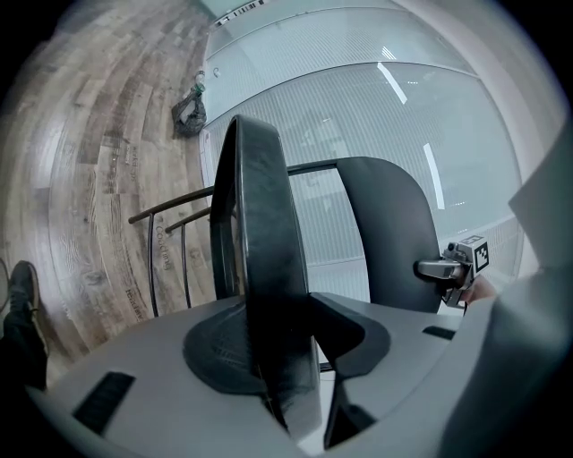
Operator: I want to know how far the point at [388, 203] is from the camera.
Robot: 237 mm
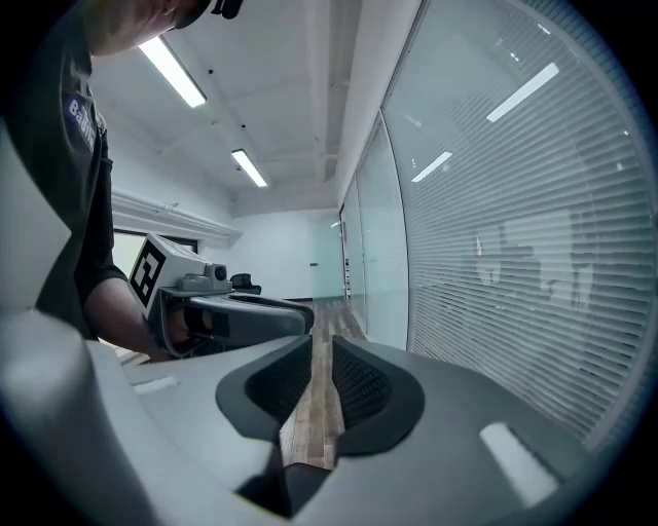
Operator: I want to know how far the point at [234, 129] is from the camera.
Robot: 2424 mm
